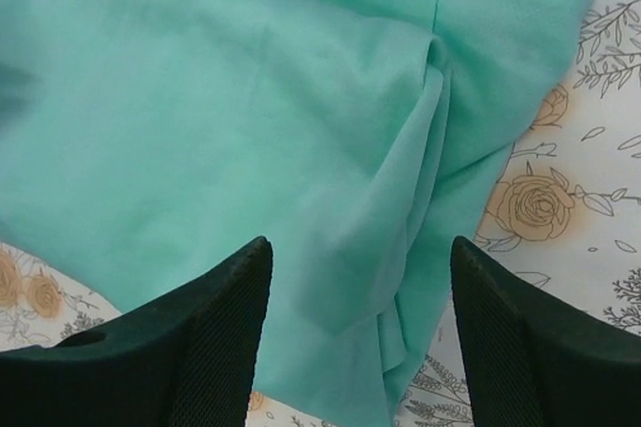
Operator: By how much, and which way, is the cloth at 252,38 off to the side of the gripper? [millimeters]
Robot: left: 42 millimeters
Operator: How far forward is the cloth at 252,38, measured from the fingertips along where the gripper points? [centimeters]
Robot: 8.3 centimeters
